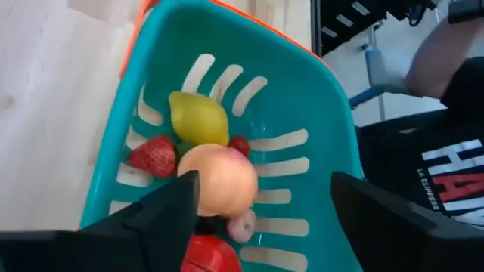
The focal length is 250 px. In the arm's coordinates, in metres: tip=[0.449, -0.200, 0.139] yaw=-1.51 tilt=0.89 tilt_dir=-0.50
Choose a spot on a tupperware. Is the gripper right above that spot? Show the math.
Tupperware: pixel (318, 112)
Going straight down, the gripper lands at: (203, 197)
Error right in the picture ≈ 0.091 m
Error up in the picture ≈ 0.077 m
Picture right, in the arm's axes = (cos(yaw), sin(yaw)) = (cos(-1.51), sin(-1.51)) = (0.061, -0.998)
Picture up, in the arm's axes = (-sin(yaw), cos(yaw)) = (0.998, 0.061)
Move = error right * picture right + error up * picture up = 0.091 * (0.061, -0.998) + 0.077 * (0.998, 0.061) = (0.082, -0.086) m
Goal = tip + move = (0.449, -0.200) + (0.082, -0.086) = (0.531, -0.286) m
Distance to move = sqrt(0.082^2 + (-0.086)^2) = 0.119 m
Lined up (within 0.02 m)? 0.119 >= 0.02, so no
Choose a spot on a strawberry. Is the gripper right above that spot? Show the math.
Strawberry: pixel (154, 155)
Going straight down, the gripper lands at: (203, 197)
Error right in the picture ≈ -0.029 m
Error up in the picture ≈ 0.032 m
Picture right, in the arm's axes = (cos(yaw), sin(yaw)) = (cos(-1.51), sin(-1.51)) = (0.061, -0.998)
Picture up, in the arm's axes = (-sin(yaw), cos(yaw)) = (0.998, 0.061)
Move = error right * picture right + error up * picture up = -0.029 * (0.061, -0.998) + 0.032 * (0.998, 0.061) = (0.030, 0.031) m
Goal = tip + move = (0.449, -0.200) + (0.030, 0.031) = (0.479, -0.169) m
Distance to move = sqrt(0.030^2 + 0.031^2) = 0.043 m
Lined up (within 0.02 m)? 0.043 >= 0.02, so no
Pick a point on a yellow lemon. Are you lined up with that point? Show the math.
Yellow lemon: pixel (198, 117)
Going straight down, the gripper lands at: (203, 197)
Error right in the picture ≈ -0.004 m
Error up in the picture ≈ 0.062 m
Picture right, in the arm's axes = (cos(yaw), sin(yaw)) = (cos(-1.51), sin(-1.51)) = (0.061, -0.998)
Picture up, in the arm's axes = (-sin(yaw), cos(yaw)) = (0.998, 0.061)
Move = error right * picture right + error up * picture up = -0.004 * (0.061, -0.998) + 0.062 * (0.998, 0.061) = (0.062, 0.008) m
Goal = tip + move = (0.449, -0.200) + (0.062, 0.008) = (0.511, -0.192) m
Distance to move = sqrt(0.062^2 + 0.008^2) = 0.063 m
Lined up (within 0.02 m)? 0.063 >= 0.02, so no
